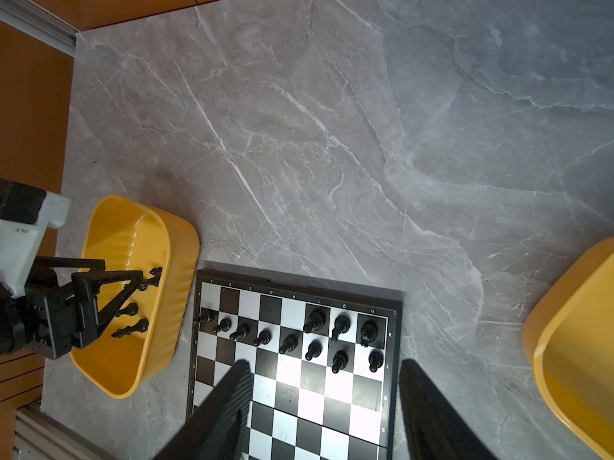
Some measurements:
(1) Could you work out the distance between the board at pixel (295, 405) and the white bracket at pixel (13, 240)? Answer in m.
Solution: 0.312 m
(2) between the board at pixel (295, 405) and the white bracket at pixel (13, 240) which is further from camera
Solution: The board
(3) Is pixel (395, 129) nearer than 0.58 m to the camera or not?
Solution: Yes
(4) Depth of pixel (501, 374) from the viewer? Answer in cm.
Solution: 24.9 cm
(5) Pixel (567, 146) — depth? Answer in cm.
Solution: 23.0 cm
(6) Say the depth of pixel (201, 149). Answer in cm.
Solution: 40.8 cm
